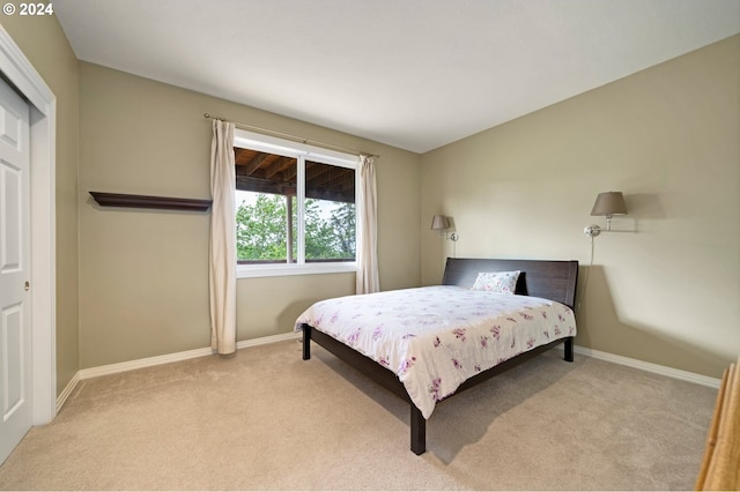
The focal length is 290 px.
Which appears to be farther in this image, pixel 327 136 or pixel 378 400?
pixel 327 136

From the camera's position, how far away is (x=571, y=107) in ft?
10.6

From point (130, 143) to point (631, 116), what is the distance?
4.85 meters

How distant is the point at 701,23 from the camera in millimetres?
2184

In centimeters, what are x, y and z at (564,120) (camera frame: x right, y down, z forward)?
(221, -142, 327)

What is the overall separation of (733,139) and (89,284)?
558 cm

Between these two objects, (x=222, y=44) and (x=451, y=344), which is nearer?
(x=451, y=344)

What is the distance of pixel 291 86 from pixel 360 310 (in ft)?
7.76

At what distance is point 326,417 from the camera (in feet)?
6.51

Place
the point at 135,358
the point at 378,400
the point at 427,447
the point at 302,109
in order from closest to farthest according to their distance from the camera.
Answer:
the point at 427,447 < the point at 378,400 < the point at 135,358 < the point at 302,109

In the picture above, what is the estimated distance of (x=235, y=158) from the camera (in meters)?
3.38

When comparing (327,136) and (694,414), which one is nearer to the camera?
(694,414)

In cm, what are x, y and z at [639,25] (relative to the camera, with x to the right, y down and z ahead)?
(207, -168, 221)

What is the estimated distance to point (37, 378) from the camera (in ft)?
6.13

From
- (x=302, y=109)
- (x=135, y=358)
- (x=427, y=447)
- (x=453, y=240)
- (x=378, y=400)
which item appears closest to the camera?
(x=427, y=447)

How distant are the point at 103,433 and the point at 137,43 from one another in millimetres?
2901

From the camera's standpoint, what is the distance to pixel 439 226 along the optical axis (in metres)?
4.39

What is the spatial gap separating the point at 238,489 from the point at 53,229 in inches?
80.6

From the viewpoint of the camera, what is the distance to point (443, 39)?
2.34m

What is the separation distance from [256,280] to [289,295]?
0.47 metres

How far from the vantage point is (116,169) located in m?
2.69

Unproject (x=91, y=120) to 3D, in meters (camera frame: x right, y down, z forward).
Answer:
(-2.49, -1.13, 2.59)

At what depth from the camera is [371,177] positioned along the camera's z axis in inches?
170
